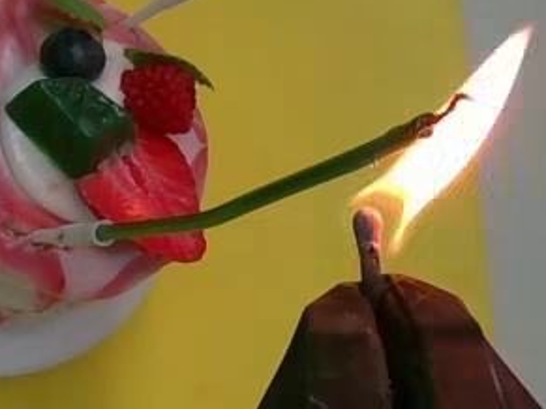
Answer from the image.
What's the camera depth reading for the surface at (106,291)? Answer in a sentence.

Its depth is about 18.9 centimetres.

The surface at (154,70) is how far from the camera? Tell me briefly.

17.9 centimetres or so.

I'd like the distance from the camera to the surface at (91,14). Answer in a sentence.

It's roughly 18.4 centimetres from the lens.

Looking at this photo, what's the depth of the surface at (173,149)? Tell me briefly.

Roughly 18.6 centimetres.

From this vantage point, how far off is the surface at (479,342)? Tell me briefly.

Estimated at 7.6 centimetres.

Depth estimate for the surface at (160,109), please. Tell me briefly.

Roughly 17.8 centimetres from the viewpoint.

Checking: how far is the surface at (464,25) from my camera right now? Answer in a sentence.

Its depth is about 46.4 centimetres.

